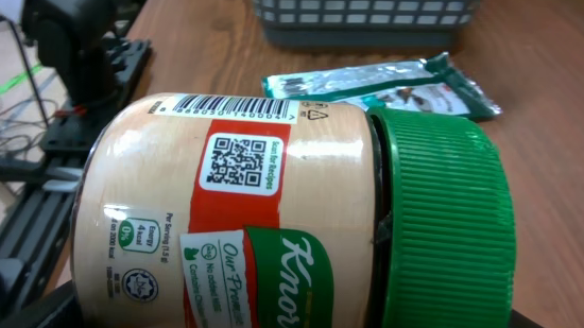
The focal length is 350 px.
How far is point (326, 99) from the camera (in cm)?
45.5
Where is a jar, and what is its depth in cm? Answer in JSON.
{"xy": [291, 223], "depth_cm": 6.1}
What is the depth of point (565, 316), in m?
0.29
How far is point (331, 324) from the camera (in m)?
0.06
